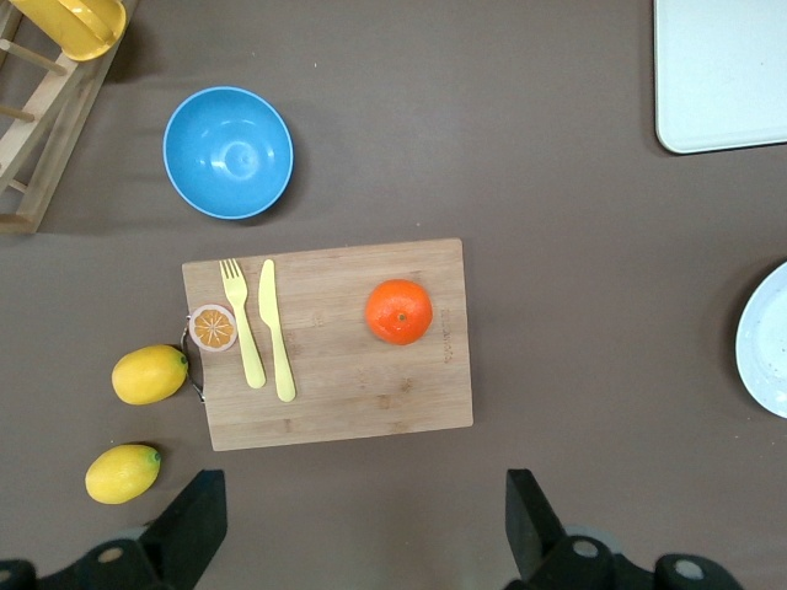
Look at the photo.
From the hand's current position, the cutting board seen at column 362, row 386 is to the left.
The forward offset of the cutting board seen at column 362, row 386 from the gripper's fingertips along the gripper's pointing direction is forty-two centimetres.
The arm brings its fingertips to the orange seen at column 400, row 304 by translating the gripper one centimetre to the right, three centimetres up and thirty-six centimetres forward.
